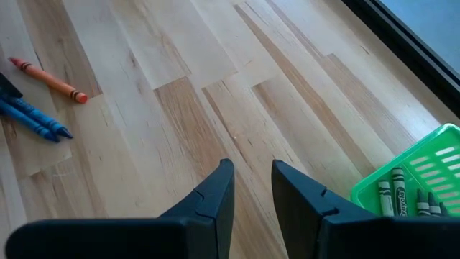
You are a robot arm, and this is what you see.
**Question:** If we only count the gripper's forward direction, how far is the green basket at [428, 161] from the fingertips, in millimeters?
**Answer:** about 87 millimeters

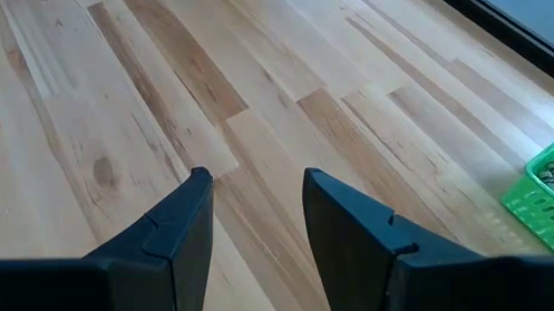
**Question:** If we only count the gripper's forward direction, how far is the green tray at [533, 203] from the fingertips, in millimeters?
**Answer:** about 154 millimeters

